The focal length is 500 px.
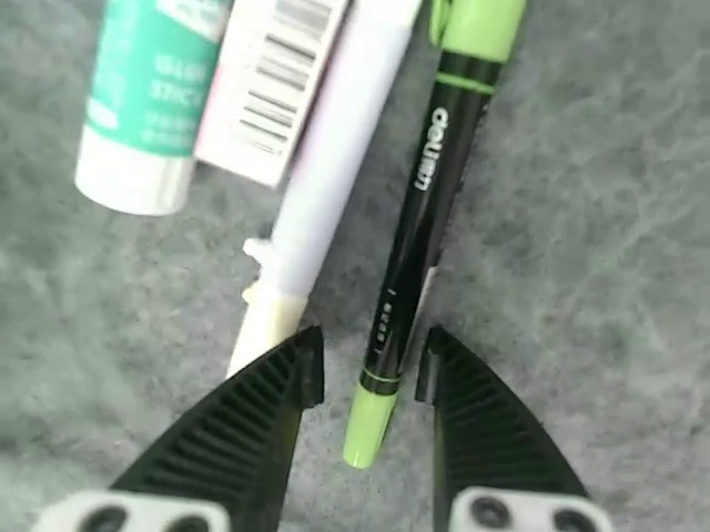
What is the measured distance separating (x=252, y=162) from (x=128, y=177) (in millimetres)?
23

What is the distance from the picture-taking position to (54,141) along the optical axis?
0.110 m

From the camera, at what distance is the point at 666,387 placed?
0.128 metres

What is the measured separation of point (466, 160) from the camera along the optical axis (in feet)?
0.334

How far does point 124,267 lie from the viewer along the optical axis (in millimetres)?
121

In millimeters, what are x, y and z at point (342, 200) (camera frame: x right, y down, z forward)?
(-5, -15, 109)

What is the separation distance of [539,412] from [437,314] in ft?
0.133

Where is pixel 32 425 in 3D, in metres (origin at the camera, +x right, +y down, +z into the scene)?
(-0.094, 0.045, 0.141)

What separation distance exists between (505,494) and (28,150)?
11.8cm

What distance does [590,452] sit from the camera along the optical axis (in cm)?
13.7

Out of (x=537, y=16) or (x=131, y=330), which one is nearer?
(x=537, y=16)

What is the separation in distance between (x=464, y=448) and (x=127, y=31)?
0.309ft

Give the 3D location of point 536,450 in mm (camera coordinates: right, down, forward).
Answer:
(30, 33, 89)

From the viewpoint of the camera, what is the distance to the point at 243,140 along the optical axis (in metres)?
0.099

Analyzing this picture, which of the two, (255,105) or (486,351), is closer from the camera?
(255,105)

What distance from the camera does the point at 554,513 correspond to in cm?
7.4

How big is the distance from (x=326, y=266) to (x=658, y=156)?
3.00 inches

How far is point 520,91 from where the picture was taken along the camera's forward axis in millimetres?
102

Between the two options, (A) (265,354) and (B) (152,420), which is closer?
(A) (265,354)

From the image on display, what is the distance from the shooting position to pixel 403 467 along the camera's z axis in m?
0.142

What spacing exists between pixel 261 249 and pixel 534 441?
0.068 meters
